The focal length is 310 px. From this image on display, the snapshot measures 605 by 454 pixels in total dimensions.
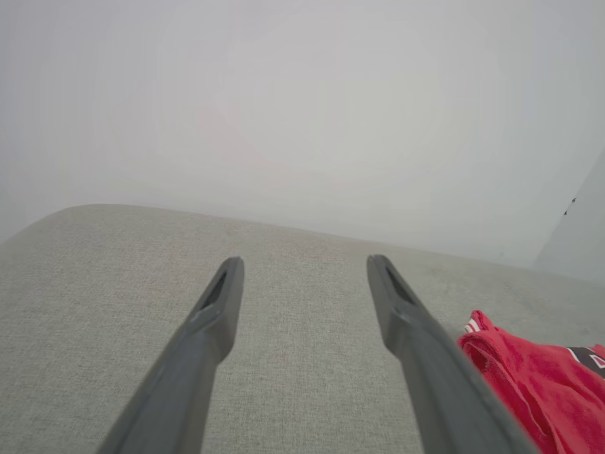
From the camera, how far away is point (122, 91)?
0.540m

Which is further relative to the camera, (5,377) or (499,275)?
(499,275)

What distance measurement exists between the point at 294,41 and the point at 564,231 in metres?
0.805

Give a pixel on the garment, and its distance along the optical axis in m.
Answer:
(566, 391), 0.222 m

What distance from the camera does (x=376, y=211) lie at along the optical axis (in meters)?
0.691

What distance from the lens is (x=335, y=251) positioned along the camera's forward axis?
0.448 metres

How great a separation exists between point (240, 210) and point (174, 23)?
0.351 metres

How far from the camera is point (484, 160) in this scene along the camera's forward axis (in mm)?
653

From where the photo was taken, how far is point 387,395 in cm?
25.7

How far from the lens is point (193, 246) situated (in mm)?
401

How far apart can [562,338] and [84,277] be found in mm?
547

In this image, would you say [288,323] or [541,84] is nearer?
[288,323]

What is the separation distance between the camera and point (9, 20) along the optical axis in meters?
0.474

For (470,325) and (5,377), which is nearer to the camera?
(5,377)

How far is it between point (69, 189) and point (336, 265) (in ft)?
1.858

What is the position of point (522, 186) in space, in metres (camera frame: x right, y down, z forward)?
(0.506, -0.092, 0.692)

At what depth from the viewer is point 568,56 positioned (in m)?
0.552

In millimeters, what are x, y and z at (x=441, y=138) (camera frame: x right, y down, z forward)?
(284, -182, 621)
